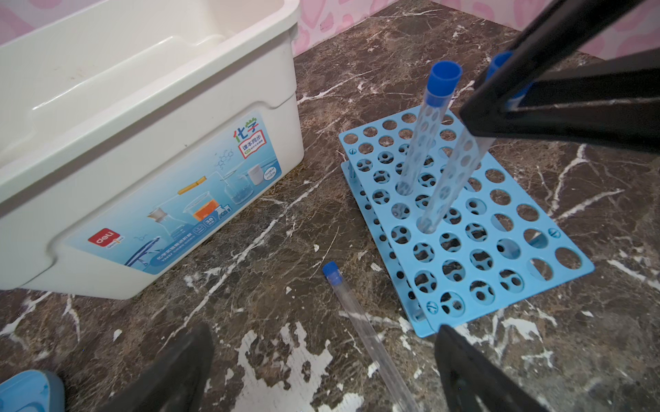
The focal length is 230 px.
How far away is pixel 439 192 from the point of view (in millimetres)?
157

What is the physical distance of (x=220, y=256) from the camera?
0.907 ft

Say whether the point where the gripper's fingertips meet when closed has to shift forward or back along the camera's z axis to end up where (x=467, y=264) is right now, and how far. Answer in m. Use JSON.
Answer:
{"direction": "forward", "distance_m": 0.083}

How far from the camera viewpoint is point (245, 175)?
259 millimetres

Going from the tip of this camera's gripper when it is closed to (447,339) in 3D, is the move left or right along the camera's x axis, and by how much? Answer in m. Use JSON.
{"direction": "right", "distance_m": 0.047}

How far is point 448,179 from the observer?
0.144 meters

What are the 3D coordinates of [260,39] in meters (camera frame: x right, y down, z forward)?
(-0.045, -0.115, 0.171)

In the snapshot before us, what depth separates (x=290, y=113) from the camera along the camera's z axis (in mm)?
252

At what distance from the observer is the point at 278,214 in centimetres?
29.4

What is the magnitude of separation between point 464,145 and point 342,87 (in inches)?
12.90

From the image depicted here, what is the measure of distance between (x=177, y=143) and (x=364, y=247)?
199mm

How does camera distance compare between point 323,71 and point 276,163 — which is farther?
point 323,71

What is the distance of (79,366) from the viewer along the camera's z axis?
9.33 inches

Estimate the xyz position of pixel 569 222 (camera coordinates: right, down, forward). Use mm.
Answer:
(258, 17, 241)

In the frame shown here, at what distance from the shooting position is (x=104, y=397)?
0.220m

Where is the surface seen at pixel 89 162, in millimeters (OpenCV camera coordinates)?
(-152, -26, 152)

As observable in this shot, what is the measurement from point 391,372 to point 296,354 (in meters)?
0.085

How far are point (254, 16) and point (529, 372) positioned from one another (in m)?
0.392

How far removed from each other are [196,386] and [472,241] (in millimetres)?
195

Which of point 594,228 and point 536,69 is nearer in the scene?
point 536,69

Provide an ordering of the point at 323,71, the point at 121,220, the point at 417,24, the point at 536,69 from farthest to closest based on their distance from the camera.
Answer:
1. the point at 417,24
2. the point at 323,71
3. the point at 121,220
4. the point at 536,69

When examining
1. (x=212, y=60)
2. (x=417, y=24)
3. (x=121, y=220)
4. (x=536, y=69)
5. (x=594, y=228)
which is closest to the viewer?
(x=536, y=69)

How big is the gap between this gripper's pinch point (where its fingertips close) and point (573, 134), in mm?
114

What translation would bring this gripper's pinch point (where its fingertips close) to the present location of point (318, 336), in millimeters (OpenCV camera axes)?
(-2, 67, 127)

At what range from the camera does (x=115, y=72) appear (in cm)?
28.8

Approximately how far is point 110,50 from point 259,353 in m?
0.367

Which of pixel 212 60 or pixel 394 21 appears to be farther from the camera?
pixel 394 21
